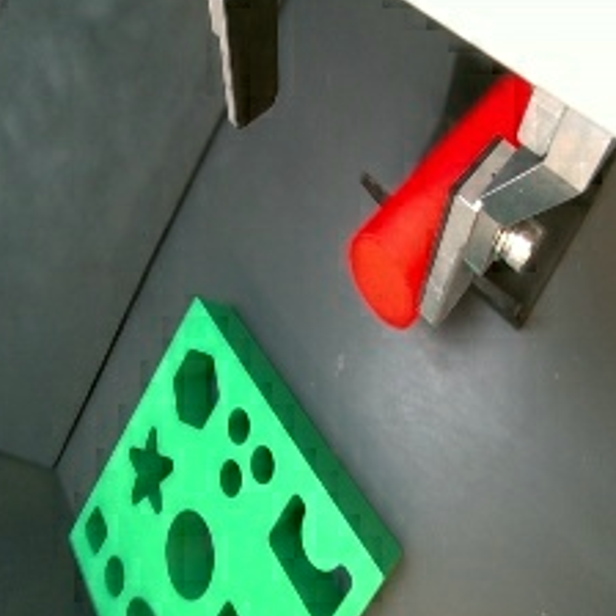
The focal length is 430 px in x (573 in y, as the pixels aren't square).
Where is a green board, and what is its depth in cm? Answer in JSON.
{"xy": [218, 501], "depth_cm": 34.9}
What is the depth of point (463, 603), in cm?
30.3
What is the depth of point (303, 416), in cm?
37.0
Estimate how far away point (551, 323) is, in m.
0.300
